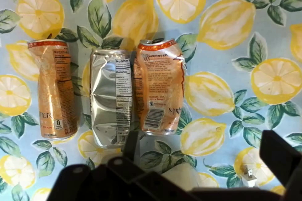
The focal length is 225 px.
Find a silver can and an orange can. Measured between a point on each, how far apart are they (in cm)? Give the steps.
Silver can: pixel (110, 97), depth ≈ 34.6 cm
Orange can: pixel (56, 88), depth ≈ 34.0 cm
Gap across the image ≈ 8.2 cm
Depth gap = 34.6 - 34.0 = 0.6 cm
Total distance = sqrt(gap across the image^2 + depth gap^2) = sqrt(8.2^2 + 0.6^2) = 8.2 cm
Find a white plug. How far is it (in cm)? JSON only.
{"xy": [248, 179], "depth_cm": 39.1}
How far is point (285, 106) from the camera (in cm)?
37.3
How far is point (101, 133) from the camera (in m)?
0.360
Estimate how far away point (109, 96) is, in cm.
34.5
